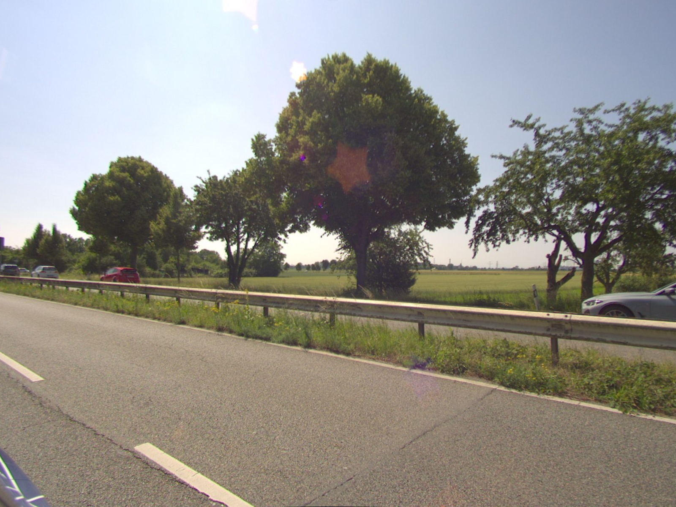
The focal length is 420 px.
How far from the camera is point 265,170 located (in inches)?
947

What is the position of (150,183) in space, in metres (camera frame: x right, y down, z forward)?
(-23.21, -8.47, 51.89)

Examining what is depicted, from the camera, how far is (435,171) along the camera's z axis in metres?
23.6

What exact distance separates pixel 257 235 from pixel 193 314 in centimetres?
2113

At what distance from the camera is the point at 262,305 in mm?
9332

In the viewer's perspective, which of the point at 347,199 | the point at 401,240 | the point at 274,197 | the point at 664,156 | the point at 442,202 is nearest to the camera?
the point at 664,156

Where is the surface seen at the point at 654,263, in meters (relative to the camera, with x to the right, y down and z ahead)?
(21.49, 0.69, 28.77)

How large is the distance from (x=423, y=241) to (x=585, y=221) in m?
23.9

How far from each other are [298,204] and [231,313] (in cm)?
1887

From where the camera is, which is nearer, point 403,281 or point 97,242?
point 403,281

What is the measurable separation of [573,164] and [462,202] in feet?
31.0

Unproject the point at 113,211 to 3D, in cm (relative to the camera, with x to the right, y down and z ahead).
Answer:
(-2546, -464, 4771)

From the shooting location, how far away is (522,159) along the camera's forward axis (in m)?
16.8

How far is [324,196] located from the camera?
2351 centimetres

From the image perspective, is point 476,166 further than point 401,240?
No

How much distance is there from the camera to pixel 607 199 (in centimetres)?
1679

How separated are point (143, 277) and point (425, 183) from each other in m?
20.2

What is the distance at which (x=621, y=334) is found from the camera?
501 centimetres

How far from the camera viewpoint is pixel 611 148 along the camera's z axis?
16.7 m

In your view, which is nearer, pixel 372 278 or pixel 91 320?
pixel 91 320

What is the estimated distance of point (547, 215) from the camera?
17.4 meters

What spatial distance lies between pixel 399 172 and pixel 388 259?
18.1 meters

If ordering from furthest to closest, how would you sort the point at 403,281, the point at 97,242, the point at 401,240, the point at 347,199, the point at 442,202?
the point at 97,242 > the point at 401,240 > the point at 403,281 > the point at 347,199 > the point at 442,202
